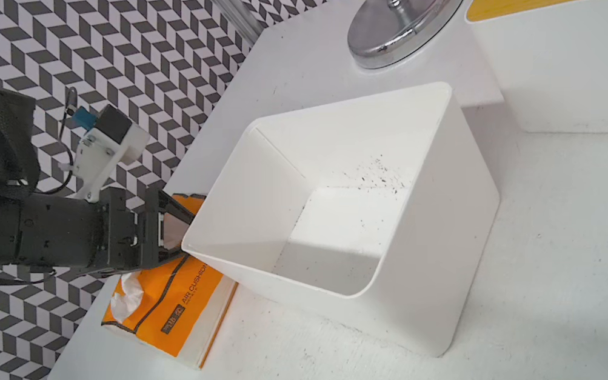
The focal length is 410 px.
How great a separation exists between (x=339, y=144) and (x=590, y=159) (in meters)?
0.171

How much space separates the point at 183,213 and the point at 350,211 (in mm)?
162

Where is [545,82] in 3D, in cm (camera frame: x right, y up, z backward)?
(14.1, 5.8, -24.4)

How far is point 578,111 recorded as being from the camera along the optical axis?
24.8 cm

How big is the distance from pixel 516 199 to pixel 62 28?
69.0cm

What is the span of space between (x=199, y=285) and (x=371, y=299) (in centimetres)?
25.6

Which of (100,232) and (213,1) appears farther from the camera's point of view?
(213,1)

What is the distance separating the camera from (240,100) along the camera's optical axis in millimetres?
698

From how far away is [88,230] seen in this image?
33.4 centimetres

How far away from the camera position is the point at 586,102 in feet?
0.786

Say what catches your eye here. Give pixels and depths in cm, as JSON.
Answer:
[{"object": "tub", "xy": [424, 298], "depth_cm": 21.7}]

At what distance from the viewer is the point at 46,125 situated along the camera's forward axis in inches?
25.38

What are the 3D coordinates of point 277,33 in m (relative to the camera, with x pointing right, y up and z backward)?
(-0.045, 0.257, -0.763)

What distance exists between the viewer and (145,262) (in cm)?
34.9

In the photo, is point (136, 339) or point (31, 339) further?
point (31, 339)

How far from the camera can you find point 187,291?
1.309 feet

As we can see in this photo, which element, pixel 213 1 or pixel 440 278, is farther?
pixel 213 1

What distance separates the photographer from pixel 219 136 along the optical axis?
0.676 meters
